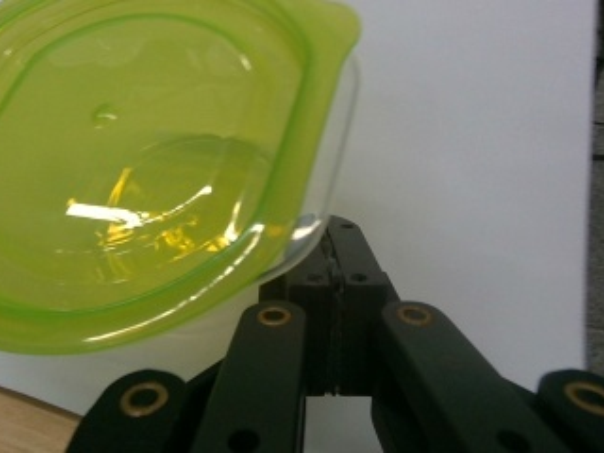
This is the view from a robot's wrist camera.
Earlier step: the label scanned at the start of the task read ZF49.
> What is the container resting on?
A white surface
> Of point (16, 93) and the tub at pixel (117, 170), is the latter farther from the camera?
No.
> What's the range from the camera to point (478, 33) in inches? A rough figure will do. Leave out the unit.
7
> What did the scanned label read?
The scanned label read ZF49.
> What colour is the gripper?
The gripper is black.
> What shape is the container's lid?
Rectangular with rounded corners
